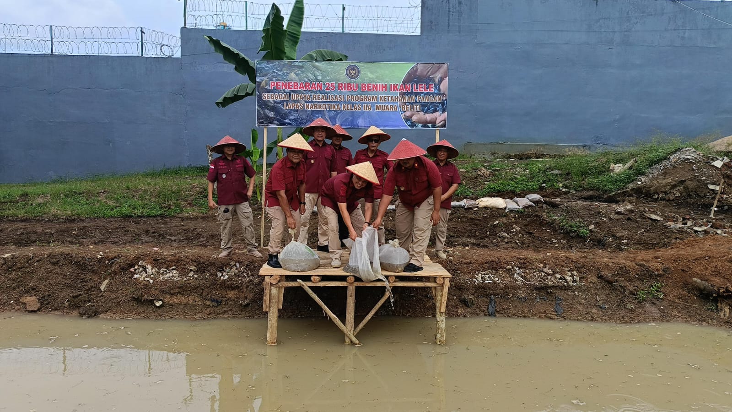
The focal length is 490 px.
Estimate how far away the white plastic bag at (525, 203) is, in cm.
840.6
